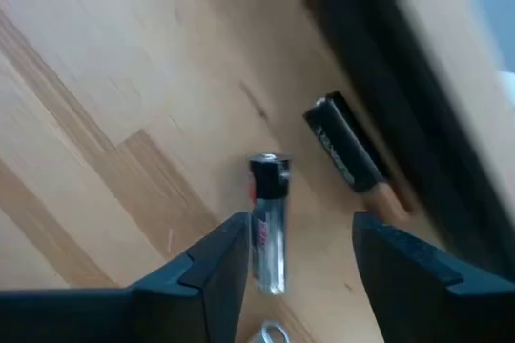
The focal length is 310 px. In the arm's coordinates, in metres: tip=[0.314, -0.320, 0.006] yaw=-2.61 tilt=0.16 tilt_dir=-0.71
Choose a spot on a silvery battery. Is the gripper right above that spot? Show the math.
Silvery battery: at (270, 233)
Where the gripper would land: (304, 213)
Gap right in the image ~ -0.012 m
Gap up in the image ~ -0.005 m
Image right, in the arm's axes = (cos(yaw), sin(yaw)) = (cos(-2.61), sin(-2.61)) = (-0.862, -0.507)
Image up, in the arm's axes = (-sin(yaw), cos(yaw)) = (0.507, -0.862)
Move = gap right * image right + gap up * image up = -0.012 * (-0.862, -0.507) + (-0.005) * (0.507, -0.862) = (0.008, 0.010) m
New position = tip + move = (0.314, -0.320) + (0.008, 0.010) = (0.322, -0.310) m
Distance to move = sqrt(0.008**2 + 0.010**2) = 0.013 m
Lined up (within 0.02 m)? 0.013 < 0.02, so yes
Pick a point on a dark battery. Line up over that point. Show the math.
Dark battery: at (347, 151)
Where the gripper would land: (304, 213)
Gap right in the image ~ 0.014 m
Gap up in the image ~ 0.026 m
Image right, in the arm's axes = (cos(yaw), sin(yaw)) = (cos(-2.61), sin(-2.61)) = (-0.862, -0.507)
Image up, in the arm's axes = (-sin(yaw), cos(yaw)) = (0.507, -0.862)
Move = gap right * image right + gap up * image up = 0.014 * (-0.862, -0.507) + 0.026 * (0.507, -0.862) = (0.001, -0.030) m
New position = tip + move = (0.314, -0.320) + (0.001, -0.030) = (0.315, -0.350) m
Distance to move = sqrt(0.001**2 + (-0.030)**2) = 0.030 m
Lined up before moving (within 0.02 m)? 0.030 >= 0.02, so no
